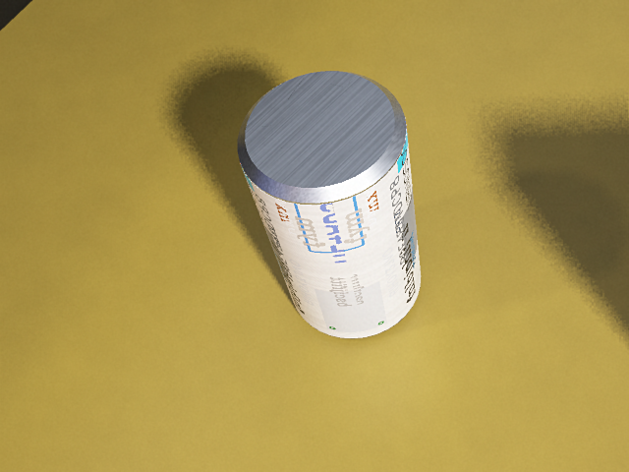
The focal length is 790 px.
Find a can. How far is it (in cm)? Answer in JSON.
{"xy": [336, 199], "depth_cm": 28.8}
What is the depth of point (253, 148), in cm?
30.2
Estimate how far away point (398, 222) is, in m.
0.32
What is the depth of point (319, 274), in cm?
33.4
